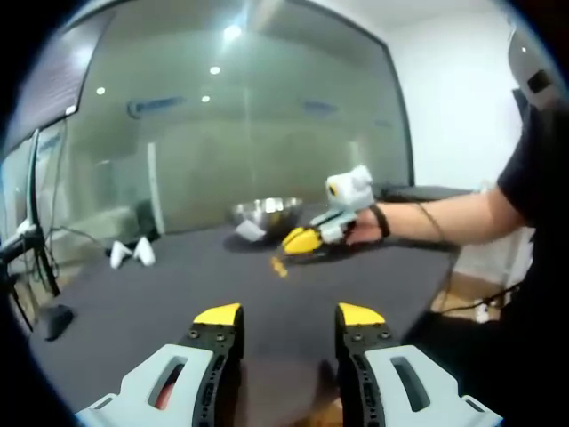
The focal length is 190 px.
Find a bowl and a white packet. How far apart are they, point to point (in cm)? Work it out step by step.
Bowl: pixel (267, 213), depth ~ 38.9 cm
White packet: pixel (251, 231), depth ~ 41.2 cm
Offset across the image ~ 5.7 cm
Depth offset = 41.2 - 38.9 = 2.3 cm
Distance = sqrt(offset across the image**2 + depth offset**2) = sqrt(5.7**2 + 2.3**2) = 6.1 cm
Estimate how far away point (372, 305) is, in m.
0.200
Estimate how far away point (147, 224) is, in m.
0.599
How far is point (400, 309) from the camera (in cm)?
17.9
